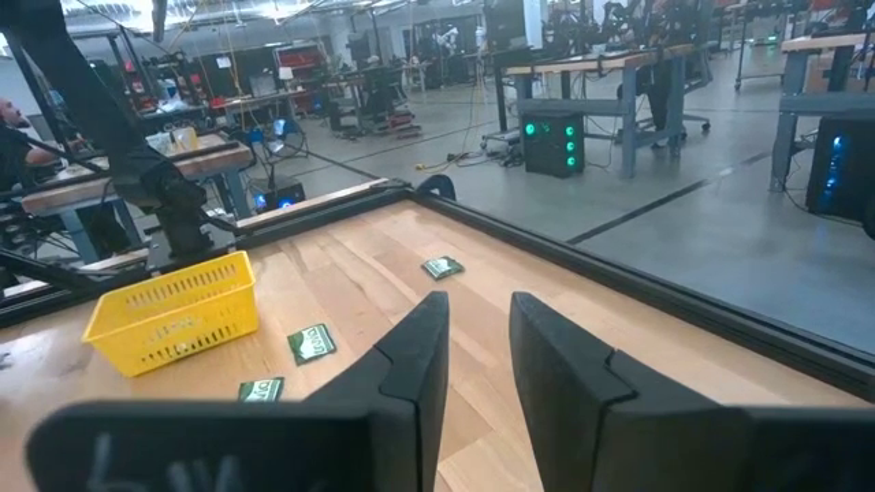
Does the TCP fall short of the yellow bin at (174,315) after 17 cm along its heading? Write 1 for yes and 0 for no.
1
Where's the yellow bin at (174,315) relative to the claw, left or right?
left
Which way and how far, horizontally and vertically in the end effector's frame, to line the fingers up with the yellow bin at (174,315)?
left 26.5 cm and down 15.7 cm
